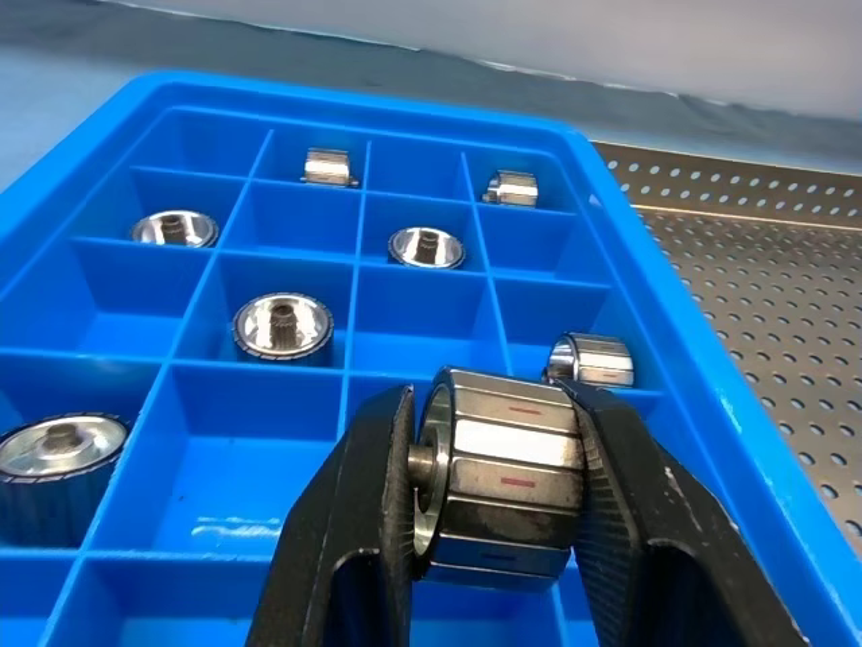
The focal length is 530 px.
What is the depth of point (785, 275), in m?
0.324
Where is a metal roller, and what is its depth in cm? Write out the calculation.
Pixel: (494, 464)
Opposite edges: (480, 585), (509, 378)
Size in pixels = sqrt((509 - 480)**2 + (585 - 378)**2) = 209 px
Physical size ~ 3.2 cm
Depth = focal length * physical size / size in pixels = 530 * 3.2 / 209 = 8.1 cm
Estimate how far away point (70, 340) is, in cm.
18.6
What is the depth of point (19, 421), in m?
0.160
